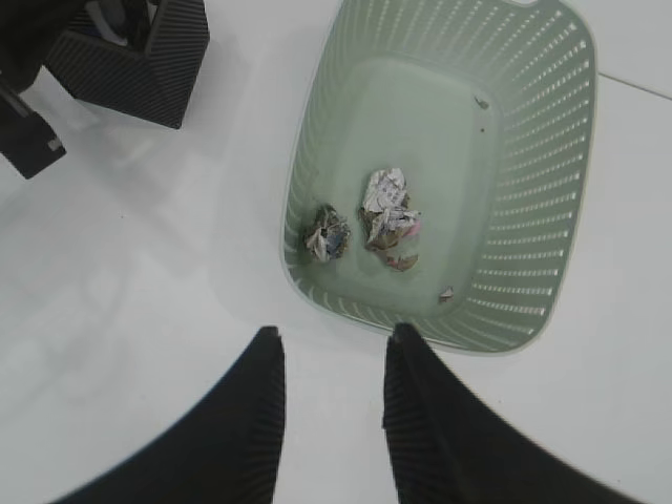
quick q: the spot at <192, 419> farther from cam than the spot at <517, 19>?
Nope
For the spot at <603, 448> and the spot at <76, 459>, how much farther from the camera is the first? Answer in a sentence.
Along the optical axis, the spot at <603, 448> is offset behind the spot at <76, 459> by 5.0 cm.
For this image, determine the depth of the spot at <305, 129>. Answer in a sentence.
Relative to the camera, the spot at <305, 129> sits at a depth of 27.8 cm.
Tell me if the spot at <499, 159> is farther away than the spot at <238, 439>.
Yep
